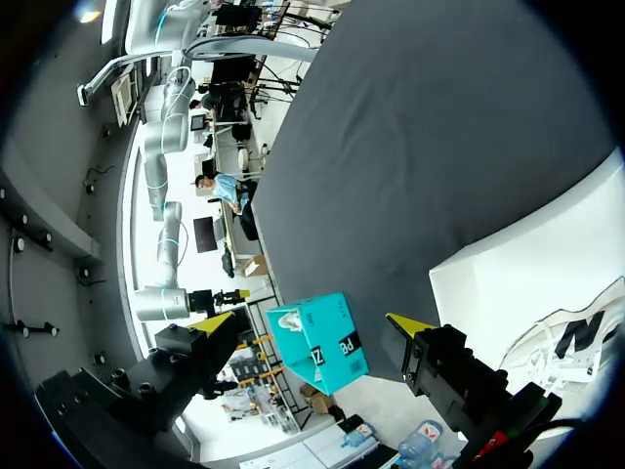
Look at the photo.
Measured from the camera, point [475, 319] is 22 cm away.
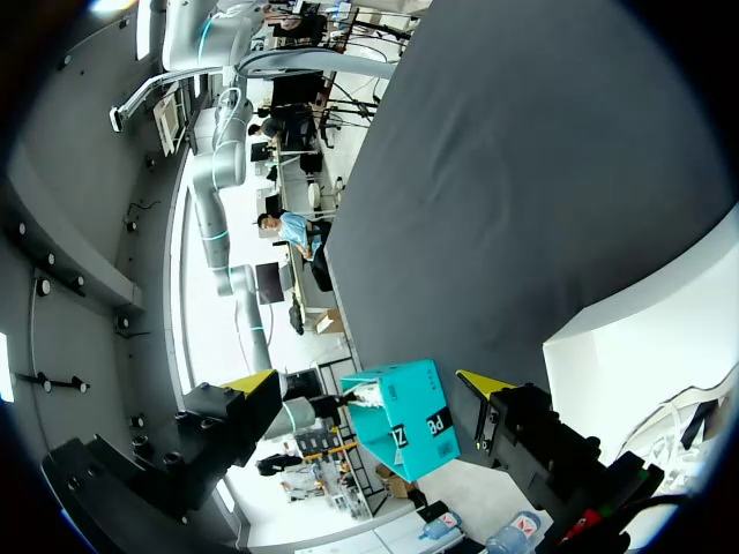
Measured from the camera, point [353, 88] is 230 cm away.
